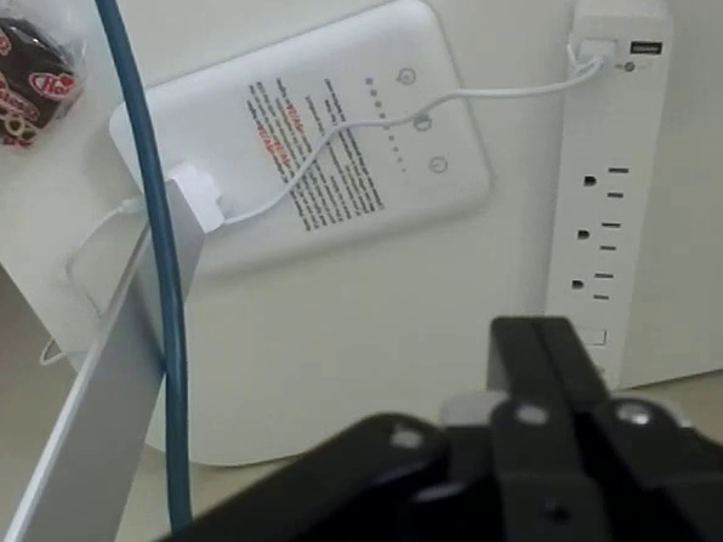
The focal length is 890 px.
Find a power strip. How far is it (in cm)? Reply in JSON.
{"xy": [616, 107], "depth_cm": 40.0}
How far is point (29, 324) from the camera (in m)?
1.026
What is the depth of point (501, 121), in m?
0.441
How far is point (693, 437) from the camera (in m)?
0.124
